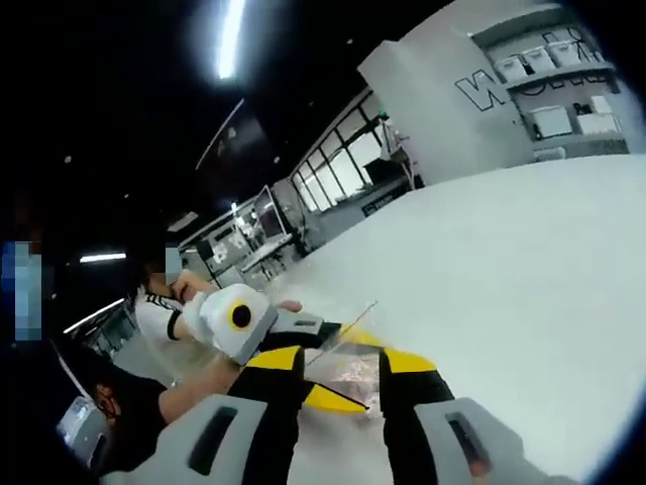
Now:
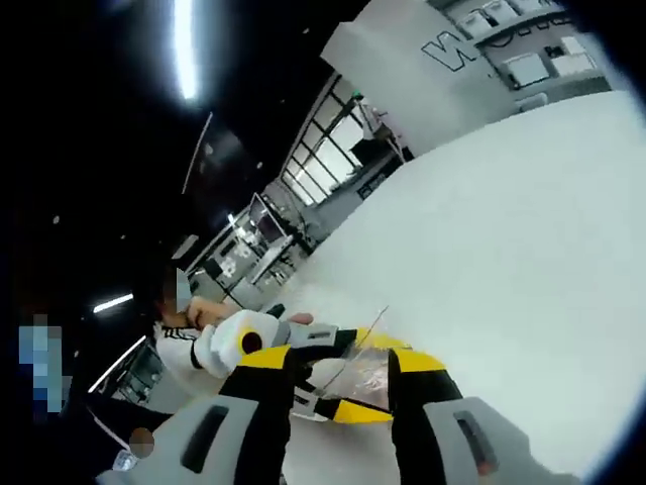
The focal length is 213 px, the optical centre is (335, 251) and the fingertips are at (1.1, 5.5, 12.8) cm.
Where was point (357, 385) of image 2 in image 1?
[333, 374]
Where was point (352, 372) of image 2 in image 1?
[329, 360]
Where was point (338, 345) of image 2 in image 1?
[321, 334]
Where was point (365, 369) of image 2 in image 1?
[342, 360]
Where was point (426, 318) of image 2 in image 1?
[414, 324]
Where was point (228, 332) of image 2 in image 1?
[221, 301]
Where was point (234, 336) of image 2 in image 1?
[226, 306]
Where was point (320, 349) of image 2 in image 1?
[304, 336]
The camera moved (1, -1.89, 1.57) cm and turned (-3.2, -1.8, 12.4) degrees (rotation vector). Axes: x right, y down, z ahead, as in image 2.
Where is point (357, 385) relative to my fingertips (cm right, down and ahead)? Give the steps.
In image 1: (333, 374)
Lens distortion: too large to triangulate
Estimated depth ≈ 15.1 cm
Right of the camera ≈ 1.9 cm
Down from the camera ≈ 11.1 cm
Offset = (right, down, depth) - fingertips = (1.9, 11.1, 15.1) - (1.1, 5.5, 12.8) = (0.8, 5.6, 2.3) cm
Between the fingers? no
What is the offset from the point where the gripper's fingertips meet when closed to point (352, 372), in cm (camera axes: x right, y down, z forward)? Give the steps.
In image 1: (329, 360)
Lens distortion: too large to triangulate
Estimated depth ≈ 16.0 cm
Right of the camera ≈ 1.5 cm
Down from the camera ≈ 10.3 cm
Offset = (right, down, depth) - fingertips = (1.5, 10.3, 16.0) - (1.1, 5.5, 12.8) = (0.4, 4.8, 3.2) cm
Between the fingers? no
